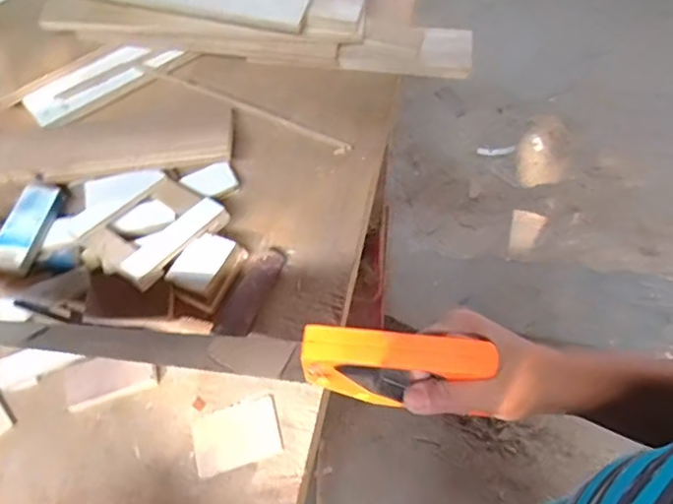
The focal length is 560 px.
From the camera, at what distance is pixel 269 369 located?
493mm

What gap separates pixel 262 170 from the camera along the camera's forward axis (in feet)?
2.038

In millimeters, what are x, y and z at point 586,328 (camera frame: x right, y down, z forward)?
(600, 183, 1348)

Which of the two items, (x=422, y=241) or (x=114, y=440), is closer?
(x=114, y=440)

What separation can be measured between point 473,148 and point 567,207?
31.5 centimetres

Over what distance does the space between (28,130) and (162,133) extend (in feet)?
0.504

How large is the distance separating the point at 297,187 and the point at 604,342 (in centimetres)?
102.0

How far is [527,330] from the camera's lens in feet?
4.496

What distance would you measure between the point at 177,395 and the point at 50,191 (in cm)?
25.2

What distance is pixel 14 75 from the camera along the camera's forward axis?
67.3cm

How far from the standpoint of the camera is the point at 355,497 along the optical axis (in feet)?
3.858

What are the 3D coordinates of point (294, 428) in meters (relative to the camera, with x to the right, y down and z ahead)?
(-0.035, 0.150, 0.477)

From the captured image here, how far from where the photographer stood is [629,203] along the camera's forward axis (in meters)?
1.466

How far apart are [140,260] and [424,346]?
11.43 inches

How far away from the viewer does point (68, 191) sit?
1.941 feet

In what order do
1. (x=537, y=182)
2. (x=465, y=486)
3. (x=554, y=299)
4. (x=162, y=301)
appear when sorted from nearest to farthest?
(x=162, y=301), (x=465, y=486), (x=554, y=299), (x=537, y=182)

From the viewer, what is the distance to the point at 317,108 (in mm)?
659

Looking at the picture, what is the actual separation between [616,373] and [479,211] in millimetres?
1192

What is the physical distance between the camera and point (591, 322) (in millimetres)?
1352

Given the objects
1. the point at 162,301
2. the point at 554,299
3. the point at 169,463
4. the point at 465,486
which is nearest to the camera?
the point at 169,463

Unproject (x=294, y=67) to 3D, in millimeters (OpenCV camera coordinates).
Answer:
(-50, -222, 676)

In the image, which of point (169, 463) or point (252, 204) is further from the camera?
point (252, 204)

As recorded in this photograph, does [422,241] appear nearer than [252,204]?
No
